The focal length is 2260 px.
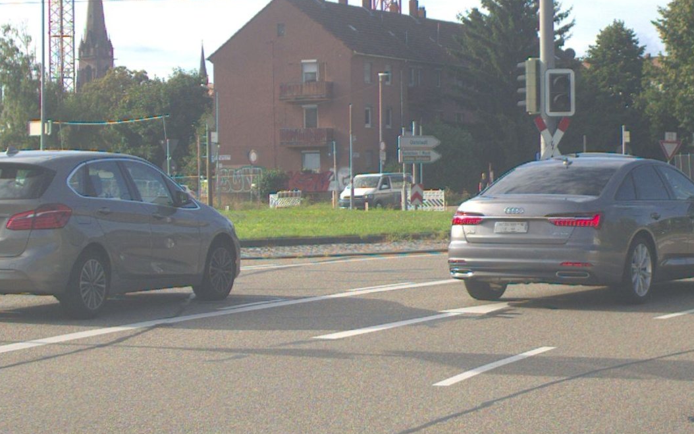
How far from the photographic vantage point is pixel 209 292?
23.0 m

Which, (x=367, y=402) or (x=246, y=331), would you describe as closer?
(x=367, y=402)

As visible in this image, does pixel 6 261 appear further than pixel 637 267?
No

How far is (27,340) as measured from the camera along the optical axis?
60.5ft

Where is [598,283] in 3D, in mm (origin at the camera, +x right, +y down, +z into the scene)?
(2464, 646, 22099)

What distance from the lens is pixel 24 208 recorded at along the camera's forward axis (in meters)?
20.2

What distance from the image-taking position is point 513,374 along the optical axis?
15.9m

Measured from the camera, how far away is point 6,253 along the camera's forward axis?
20.2 m

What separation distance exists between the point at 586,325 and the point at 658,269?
115 inches

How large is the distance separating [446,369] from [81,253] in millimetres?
5310

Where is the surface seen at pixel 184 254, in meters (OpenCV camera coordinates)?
(-1.61, 0.37, 22.41)

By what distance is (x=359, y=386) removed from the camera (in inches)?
589

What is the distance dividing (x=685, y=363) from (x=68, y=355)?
465 centimetres

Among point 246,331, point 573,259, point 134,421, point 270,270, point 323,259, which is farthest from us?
point 323,259

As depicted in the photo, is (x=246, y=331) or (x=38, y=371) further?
(x=246, y=331)

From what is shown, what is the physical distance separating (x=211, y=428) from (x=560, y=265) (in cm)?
907

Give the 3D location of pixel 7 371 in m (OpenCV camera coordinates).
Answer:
(-2.41, 1.09, 16.04)

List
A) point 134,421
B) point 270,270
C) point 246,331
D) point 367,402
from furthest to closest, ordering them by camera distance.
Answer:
point 270,270
point 246,331
point 367,402
point 134,421

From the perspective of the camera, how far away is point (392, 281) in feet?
84.0

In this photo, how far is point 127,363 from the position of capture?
54.6 ft

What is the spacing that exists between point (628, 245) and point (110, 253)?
493 cm

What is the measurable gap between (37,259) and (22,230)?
0.96 feet

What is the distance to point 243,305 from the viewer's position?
22341 millimetres
